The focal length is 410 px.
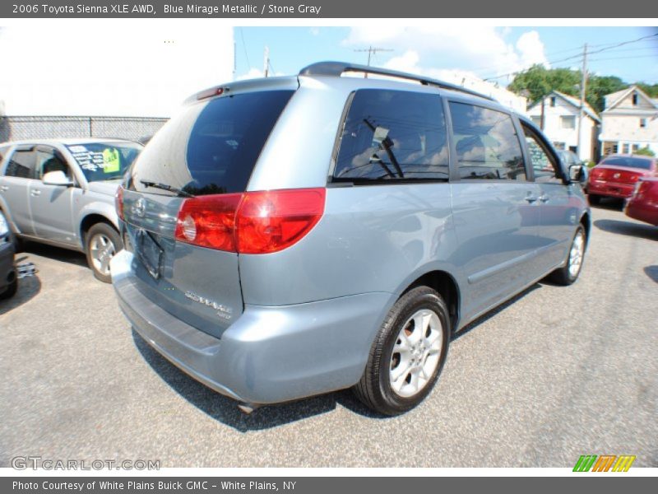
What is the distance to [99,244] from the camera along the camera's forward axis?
4.71 metres

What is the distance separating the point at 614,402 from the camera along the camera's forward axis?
8.63 feet

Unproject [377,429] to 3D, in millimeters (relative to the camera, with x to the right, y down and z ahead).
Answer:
(272, 1029, 2342)

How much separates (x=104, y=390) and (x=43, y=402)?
1.13ft

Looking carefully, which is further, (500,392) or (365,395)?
(500,392)

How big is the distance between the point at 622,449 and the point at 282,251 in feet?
6.96

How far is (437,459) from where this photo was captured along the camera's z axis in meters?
2.13

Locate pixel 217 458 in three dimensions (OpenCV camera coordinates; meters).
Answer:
(-0.57, 1.07, 2.11)

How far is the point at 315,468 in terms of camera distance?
81.7 inches

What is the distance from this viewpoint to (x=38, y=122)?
12805mm

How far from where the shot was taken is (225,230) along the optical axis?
5.96 feet

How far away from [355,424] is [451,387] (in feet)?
2.54

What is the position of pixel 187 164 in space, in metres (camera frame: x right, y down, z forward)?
(-0.74, -0.43, 2.16)

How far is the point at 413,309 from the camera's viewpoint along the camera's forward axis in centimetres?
232

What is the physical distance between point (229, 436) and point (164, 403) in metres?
0.55

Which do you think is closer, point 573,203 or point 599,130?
point 573,203

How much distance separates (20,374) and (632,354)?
14.9ft

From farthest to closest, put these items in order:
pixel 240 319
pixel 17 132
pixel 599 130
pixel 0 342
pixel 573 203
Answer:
1. pixel 599 130
2. pixel 17 132
3. pixel 573 203
4. pixel 0 342
5. pixel 240 319

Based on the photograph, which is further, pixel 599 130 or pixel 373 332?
pixel 599 130

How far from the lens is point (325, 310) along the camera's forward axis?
1896 mm

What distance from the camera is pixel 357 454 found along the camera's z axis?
2.15 metres

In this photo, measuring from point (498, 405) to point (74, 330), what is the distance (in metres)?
3.40

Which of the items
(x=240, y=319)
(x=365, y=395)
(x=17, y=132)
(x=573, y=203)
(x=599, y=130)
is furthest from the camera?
(x=599, y=130)
